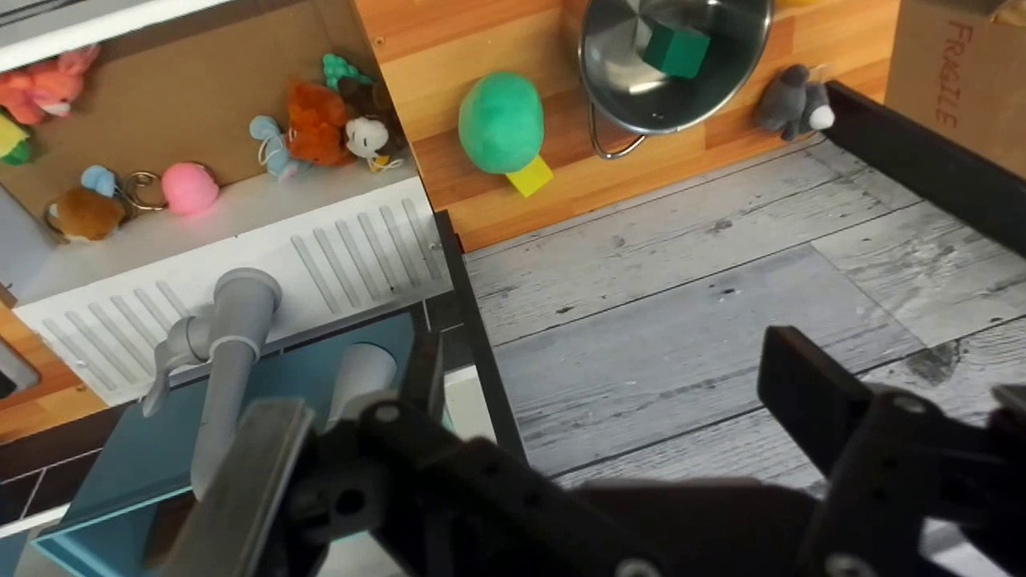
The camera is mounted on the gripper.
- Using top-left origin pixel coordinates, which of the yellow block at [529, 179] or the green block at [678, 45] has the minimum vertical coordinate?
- The green block
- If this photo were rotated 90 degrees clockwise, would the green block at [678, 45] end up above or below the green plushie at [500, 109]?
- Below
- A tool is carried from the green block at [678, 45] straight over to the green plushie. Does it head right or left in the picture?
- Left
